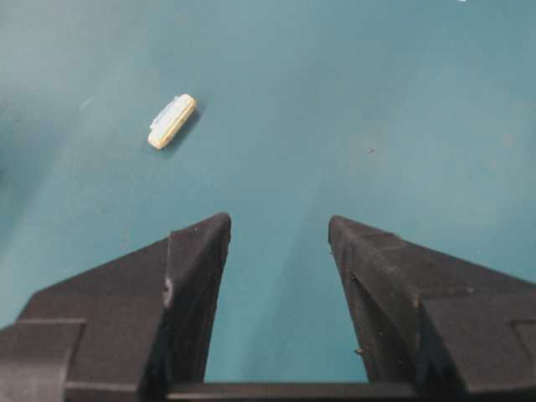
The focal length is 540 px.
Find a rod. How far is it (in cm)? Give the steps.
Location: (172, 121)
Endpoints: (151, 144), (189, 96)
Apparent size = sqrt((189 - 151)**2 + (144 - 96)**2) = 61 px
Physical size ~ 2.5 cm
Depth = focal length * physical size / apparent size = 540 * 2.5 / 61 = 22.1 cm
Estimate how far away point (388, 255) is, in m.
0.103
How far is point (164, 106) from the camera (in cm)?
21.5
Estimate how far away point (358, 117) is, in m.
0.228
